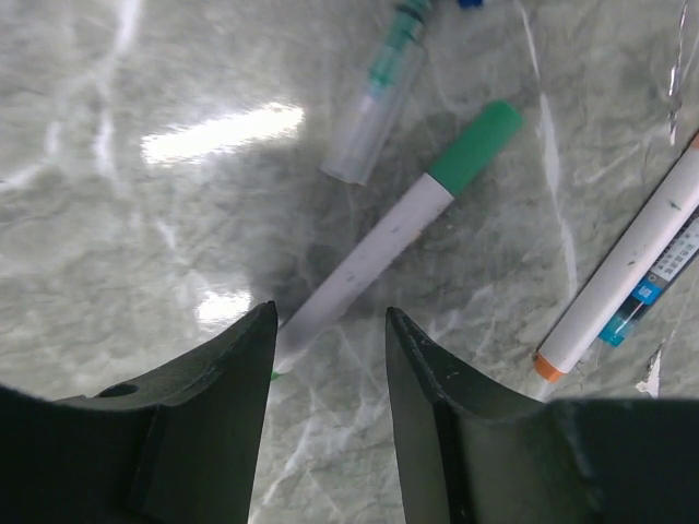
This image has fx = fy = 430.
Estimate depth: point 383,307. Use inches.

6.2

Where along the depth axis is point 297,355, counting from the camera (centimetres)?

15.9

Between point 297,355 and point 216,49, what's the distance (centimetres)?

10.5

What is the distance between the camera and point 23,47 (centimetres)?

12.5

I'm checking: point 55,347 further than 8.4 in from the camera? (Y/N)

N

